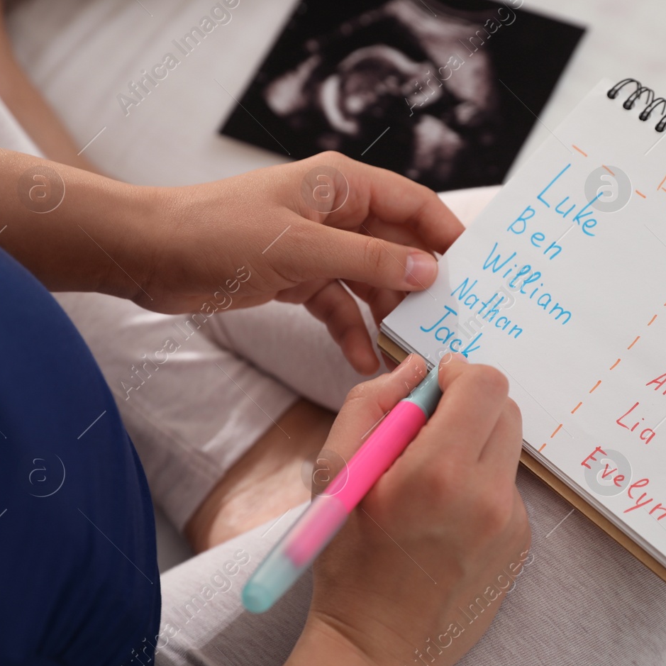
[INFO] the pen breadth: 10 millimetres
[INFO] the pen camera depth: 259 millimetres
